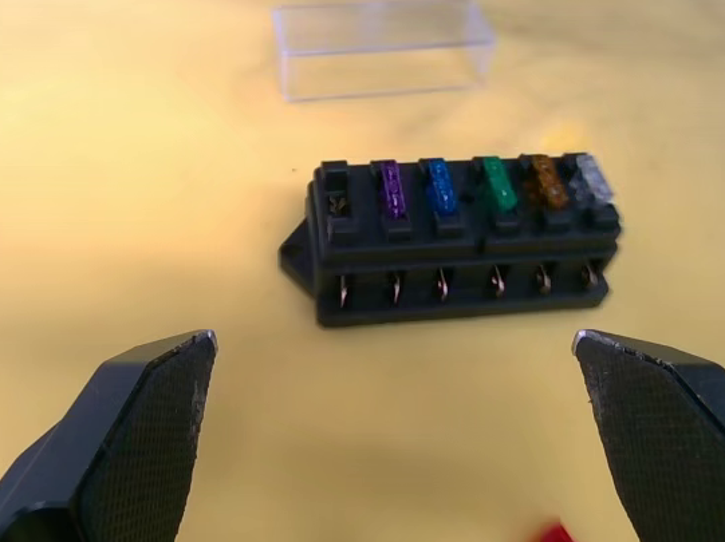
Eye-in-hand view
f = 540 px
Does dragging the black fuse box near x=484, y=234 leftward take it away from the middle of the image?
no
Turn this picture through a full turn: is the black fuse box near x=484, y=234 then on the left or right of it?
right
